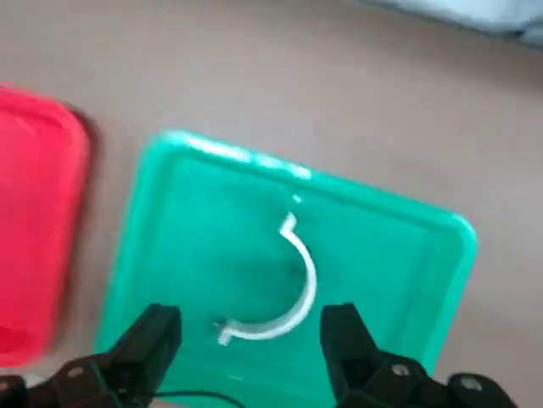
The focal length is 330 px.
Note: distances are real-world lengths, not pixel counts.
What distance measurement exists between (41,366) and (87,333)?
6.3cm

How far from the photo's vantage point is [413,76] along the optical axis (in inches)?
12.55

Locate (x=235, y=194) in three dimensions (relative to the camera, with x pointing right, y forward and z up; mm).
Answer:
(-39, 329, 13)

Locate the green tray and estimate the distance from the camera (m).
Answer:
[407, 239], 0.340 m

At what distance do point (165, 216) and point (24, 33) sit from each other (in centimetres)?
21.4

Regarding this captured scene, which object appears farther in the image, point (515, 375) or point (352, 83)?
point (515, 375)

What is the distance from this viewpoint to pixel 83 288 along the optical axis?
33.7 centimetres

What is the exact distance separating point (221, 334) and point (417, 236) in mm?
229

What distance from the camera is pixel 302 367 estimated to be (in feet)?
1.161

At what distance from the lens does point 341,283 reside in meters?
0.344

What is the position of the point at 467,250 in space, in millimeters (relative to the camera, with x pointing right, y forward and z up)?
(186, 314, -41)

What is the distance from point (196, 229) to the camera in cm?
33.3

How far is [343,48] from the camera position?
0.314 meters

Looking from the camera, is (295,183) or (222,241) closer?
(295,183)

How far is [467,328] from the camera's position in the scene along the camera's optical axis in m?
0.354

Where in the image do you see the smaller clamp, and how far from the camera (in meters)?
[310,281], 0.329 meters

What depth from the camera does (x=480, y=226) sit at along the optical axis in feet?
1.115

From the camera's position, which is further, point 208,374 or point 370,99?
point 208,374

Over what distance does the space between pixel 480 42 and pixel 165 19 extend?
30.3cm
